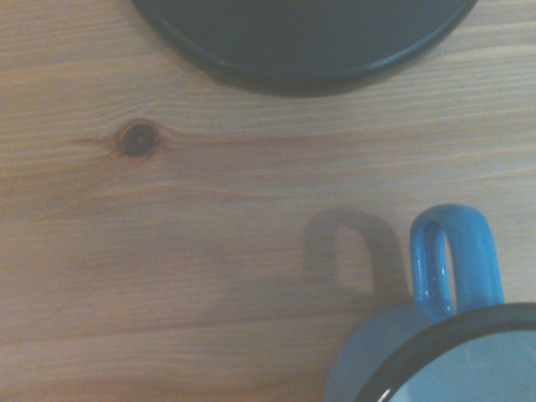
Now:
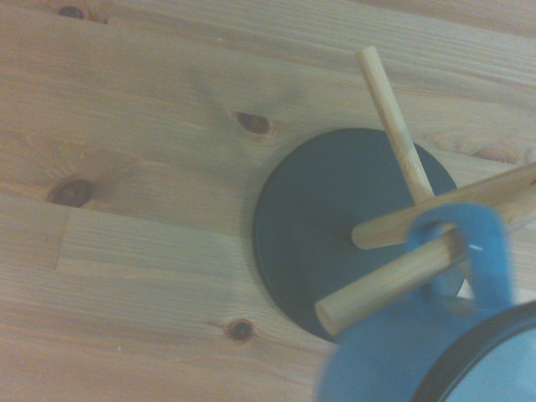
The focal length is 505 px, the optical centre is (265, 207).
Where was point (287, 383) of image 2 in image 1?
[242, 205]
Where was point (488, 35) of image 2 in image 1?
out of view
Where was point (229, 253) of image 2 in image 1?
[83, 16]
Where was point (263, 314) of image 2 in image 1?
[170, 102]
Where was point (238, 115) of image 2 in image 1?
out of view
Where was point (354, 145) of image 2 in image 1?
out of view
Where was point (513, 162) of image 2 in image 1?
out of view
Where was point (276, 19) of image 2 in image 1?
out of view
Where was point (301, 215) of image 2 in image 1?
out of view
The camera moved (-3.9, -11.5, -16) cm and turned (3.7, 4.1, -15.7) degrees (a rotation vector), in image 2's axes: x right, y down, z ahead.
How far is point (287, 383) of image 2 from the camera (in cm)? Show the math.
Match in image 1: (242, 205)
Lens distortion: small
With the camera's turn undone = (242, 205) rotated by (-3.7, -4.1, 15.7) degrees = (203, 226)
Disparity in y = 226 - 383 = -157 px
Pixels from centre = 226 - 207 = 19 px
Depth = (focal length × move down - pixels from centre × move ahead) / disparity = (505 × (-11.5) - 19 × (-16)) / (-157) = (-5807.5 - (-304)) / (-157) = -5503.5 / (-157) = 35.1 cm
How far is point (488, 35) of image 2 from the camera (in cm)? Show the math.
Match in image 1: out of view, so can't triangulate
Depth ≈ 40.6 cm
